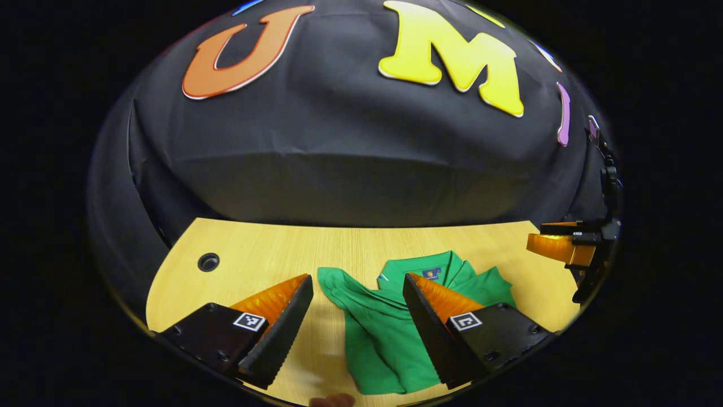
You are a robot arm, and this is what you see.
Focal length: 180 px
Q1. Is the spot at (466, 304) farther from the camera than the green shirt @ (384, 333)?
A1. No.

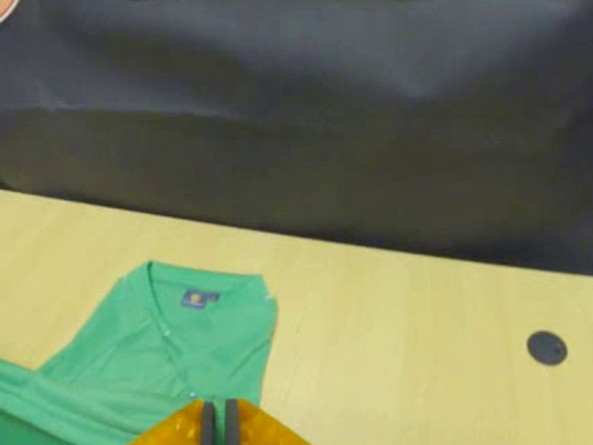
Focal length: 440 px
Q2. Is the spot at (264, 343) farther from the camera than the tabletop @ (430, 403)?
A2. Yes.

